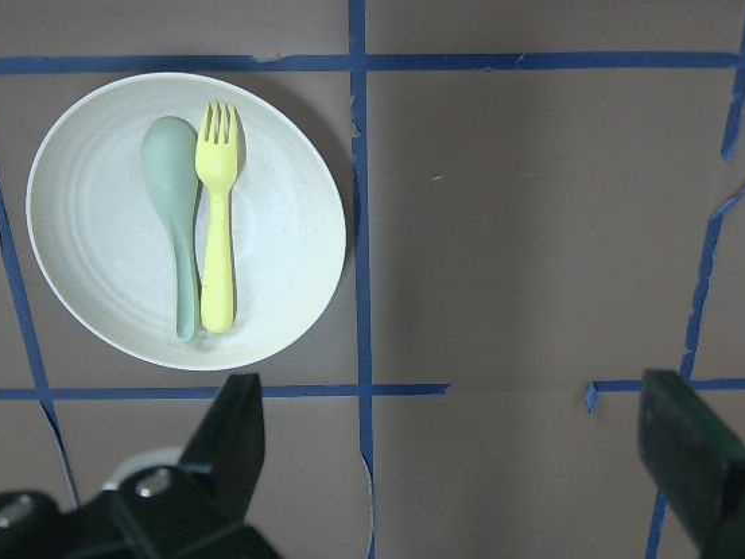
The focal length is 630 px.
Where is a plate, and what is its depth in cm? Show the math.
Location: (94, 229)
Opposite edges: (39, 148), (332, 294)
Span in the image = √((332 - 39)² + (294 - 148)²) = 327 px
Physical span ≈ 19.8 cm
Distance from the camera = focal length × physical span / span in the image = 630 × 19.8 / 327 = 38.1 cm
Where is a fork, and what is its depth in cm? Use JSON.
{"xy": [218, 135], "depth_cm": 38.7}
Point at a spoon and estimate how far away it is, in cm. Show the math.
Location: (170, 138)
Opposite edges: (167, 117), (180, 339)
Span in the image = √((180 - 167)² + (339 - 117)²) = 222 px
Physical span ≈ 14.9 cm
Distance from the camera = focal length × physical span / span in the image = 630 × 14.9 / 222 = 42.3 cm
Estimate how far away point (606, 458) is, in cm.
49.7
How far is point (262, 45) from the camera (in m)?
0.38
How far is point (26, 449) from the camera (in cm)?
48.8
